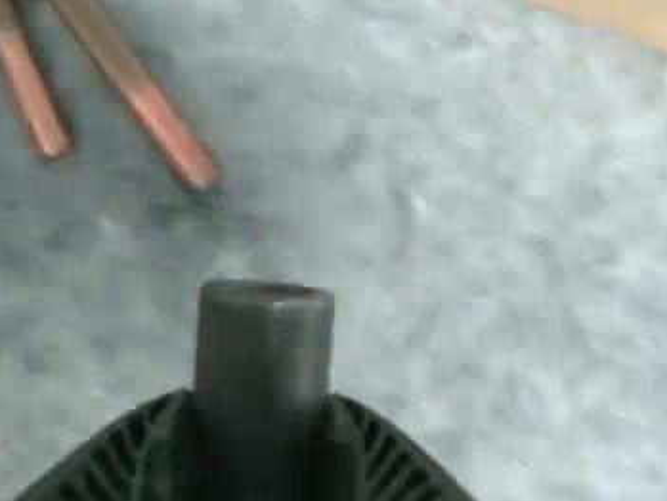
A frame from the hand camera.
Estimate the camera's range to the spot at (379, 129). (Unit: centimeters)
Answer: Its depth is about 20.6cm.
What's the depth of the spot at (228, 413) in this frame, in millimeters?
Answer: Maybe 117mm.
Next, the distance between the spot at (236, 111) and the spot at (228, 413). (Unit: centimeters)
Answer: I get 10.4cm.
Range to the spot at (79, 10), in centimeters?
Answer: It's about 19.8cm away.
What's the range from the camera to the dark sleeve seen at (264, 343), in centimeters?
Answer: The camera is 11.6cm from the dark sleeve seen at (264, 343).
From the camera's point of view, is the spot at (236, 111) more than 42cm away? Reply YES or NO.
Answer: NO.
